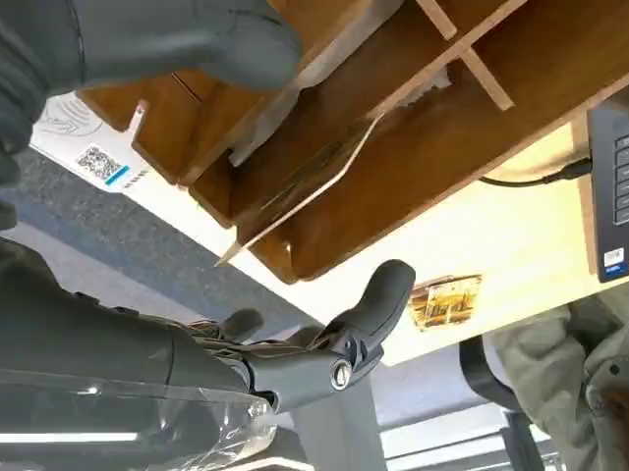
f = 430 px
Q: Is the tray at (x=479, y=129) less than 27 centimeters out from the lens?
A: yes
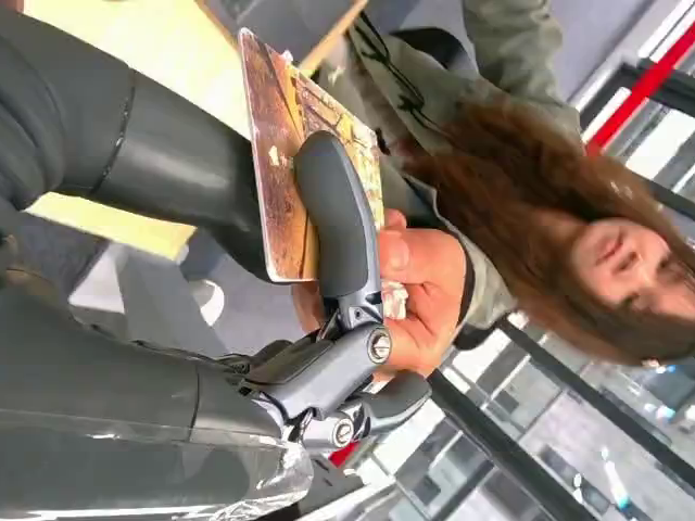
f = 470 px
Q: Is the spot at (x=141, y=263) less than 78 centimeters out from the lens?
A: no
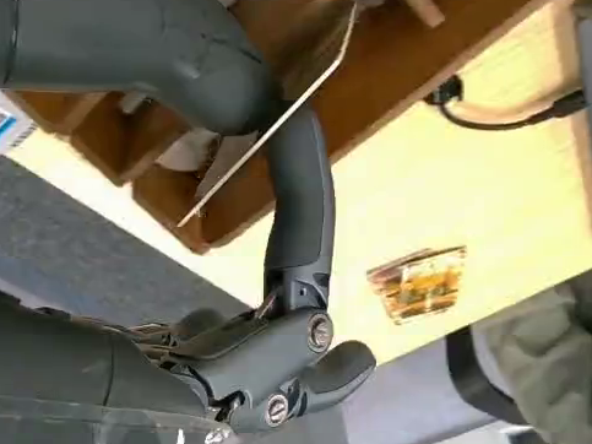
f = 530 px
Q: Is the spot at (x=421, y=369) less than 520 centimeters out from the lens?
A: yes
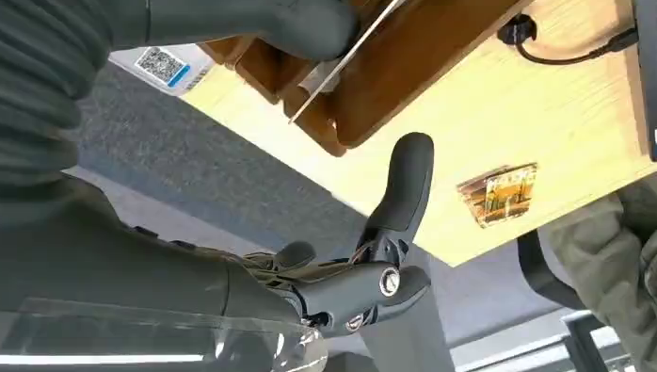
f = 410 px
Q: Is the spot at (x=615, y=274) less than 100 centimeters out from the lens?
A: yes
